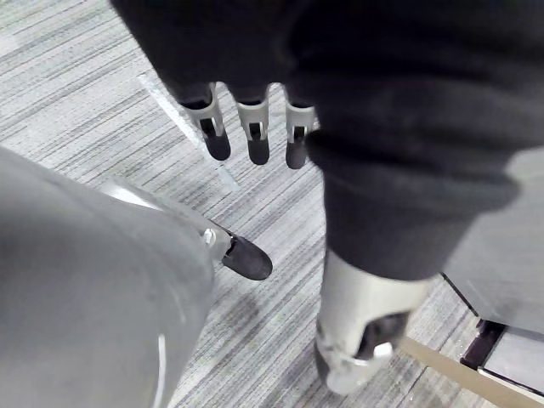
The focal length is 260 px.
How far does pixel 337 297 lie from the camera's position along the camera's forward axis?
8.2 cm

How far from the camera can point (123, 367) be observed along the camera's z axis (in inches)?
4.53

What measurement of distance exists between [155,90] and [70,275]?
56.7 cm

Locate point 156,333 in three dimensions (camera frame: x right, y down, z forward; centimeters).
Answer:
(-6.5, 6.5, 13.8)

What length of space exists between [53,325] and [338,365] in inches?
4.02

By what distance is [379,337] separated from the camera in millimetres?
87

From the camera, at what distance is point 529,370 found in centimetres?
53.9

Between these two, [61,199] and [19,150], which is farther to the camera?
[19,150]

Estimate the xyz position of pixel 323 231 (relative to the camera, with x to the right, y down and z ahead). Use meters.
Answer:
(0.104, 0.047, 0.600)

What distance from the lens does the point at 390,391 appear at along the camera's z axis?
1.904 feet

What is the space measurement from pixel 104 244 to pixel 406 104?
0.431 ft

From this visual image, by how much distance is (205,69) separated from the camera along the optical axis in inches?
2.76

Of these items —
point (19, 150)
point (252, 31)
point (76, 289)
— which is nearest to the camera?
point (252, 31)

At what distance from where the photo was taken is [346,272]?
0.245 feet

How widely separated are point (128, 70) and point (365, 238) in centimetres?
66.5

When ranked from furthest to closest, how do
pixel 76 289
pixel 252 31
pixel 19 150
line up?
pixel 19 150 → pixel 76 289 → pixel 252 31

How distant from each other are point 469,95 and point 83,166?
0.620 m

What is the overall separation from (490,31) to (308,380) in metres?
0.640

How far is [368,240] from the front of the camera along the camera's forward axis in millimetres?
65

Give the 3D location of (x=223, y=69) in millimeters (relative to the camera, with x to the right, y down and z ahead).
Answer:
(-15, -38, 68)

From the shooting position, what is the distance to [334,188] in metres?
0.063

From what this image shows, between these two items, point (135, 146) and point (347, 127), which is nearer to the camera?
point (347, 127)

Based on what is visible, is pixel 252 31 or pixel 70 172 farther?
pixel 70 172
